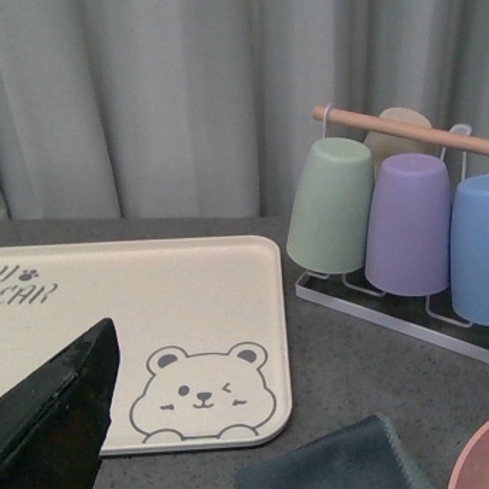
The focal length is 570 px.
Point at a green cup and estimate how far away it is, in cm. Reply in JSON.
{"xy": [329, 217], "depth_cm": 48.2}
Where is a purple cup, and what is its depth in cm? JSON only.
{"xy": [411, 199], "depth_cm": 44.4}
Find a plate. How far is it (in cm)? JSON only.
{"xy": [194, 305], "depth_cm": 55.1}
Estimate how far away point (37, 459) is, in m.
0.07
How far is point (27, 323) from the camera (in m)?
0.54
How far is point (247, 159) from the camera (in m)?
0.67
